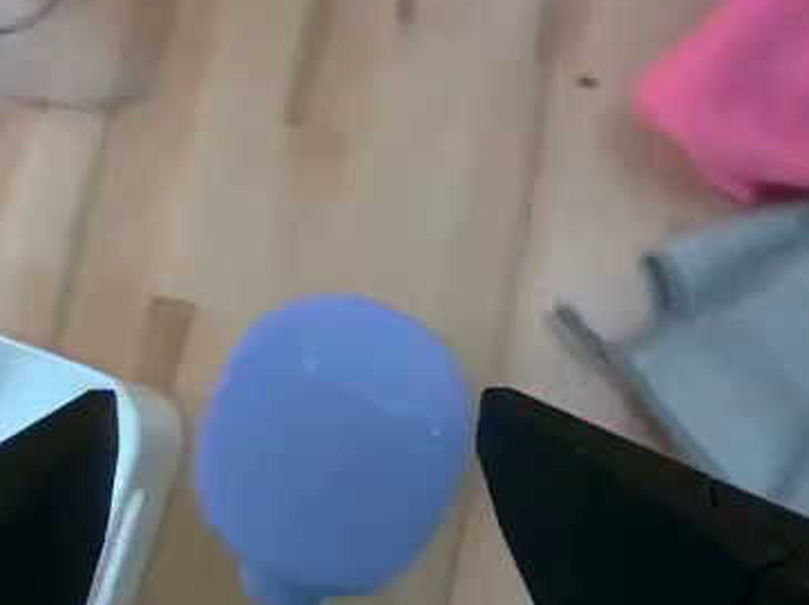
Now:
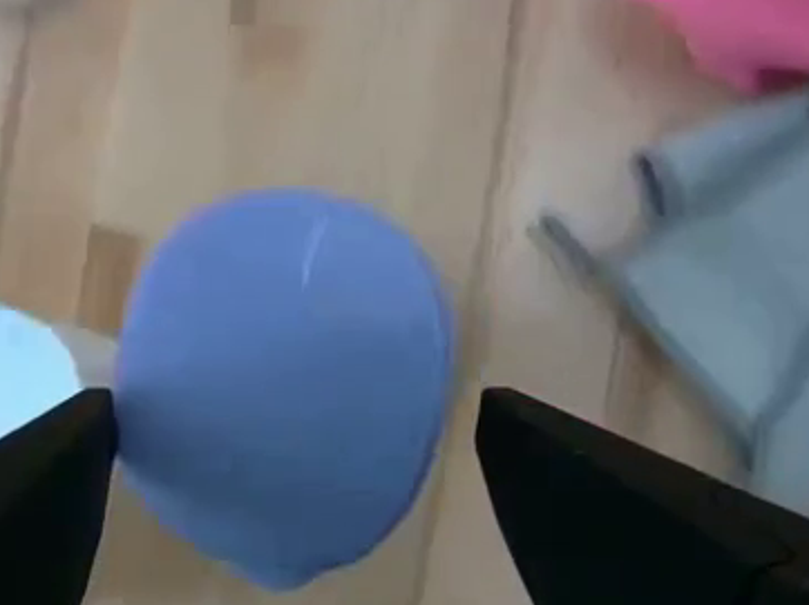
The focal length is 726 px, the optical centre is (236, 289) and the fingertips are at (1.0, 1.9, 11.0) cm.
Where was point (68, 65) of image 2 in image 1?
[139, 150]
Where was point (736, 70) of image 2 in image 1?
[734, 183]
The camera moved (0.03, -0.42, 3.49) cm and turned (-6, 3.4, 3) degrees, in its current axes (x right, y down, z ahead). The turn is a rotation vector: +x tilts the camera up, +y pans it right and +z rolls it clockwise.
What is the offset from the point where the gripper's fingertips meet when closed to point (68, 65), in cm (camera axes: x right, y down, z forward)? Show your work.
Match in image 1: (139, 150)
Lens distortion: small, but there's too little parallax to triangulate reliably
Estimated depth ≈ 32.0 cm
Right of the camera = (x - centre x) * depth / focal length = (68 - 236) * 32.0 / 726 = -7.4 cm
Down from the camera = (y - centre y) * depth / focal length = (65 - 289) * 32.0 / 726 = -9.9 cm
From the fingertips = (right, down, depth) - fingertips = (-7.4, -9.9, 32.0) - (1.0, 1.9, 11.0) = (-8.4, -11.8, 21.0) cm
Would closing now pinch that exact spot? no
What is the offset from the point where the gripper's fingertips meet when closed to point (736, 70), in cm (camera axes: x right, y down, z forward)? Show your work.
Match in image 1: (734, 183)
Lens distortion: small
Without the rotation = (734, 183) rotated by (6, -3.4, -3) degrees = (675, 85)
Shift in x = 675 - 736 = -61 px
Pixels from centre = 675 - 236 = 439 px
Depth = (focal length * move right - pixels from centre * move ahead) / shift = (726 * 0.03 - 439 * 3.49) / (-61) = (21.78 - 1532.11) / (-61) = -1510.33 / (-61) = 24.8 cm
Right of the camera ≈ 17.3 cm
Down from the camera ≈ -7.6 cm
From the fingertips = (right, down, depth) - fingertips = (17.3, -7.6, 24.8) - (1.0, 1.9, 11.0) = (16.3, -9.5, 13.8) cm
Would closing now pinch that exact spot? no
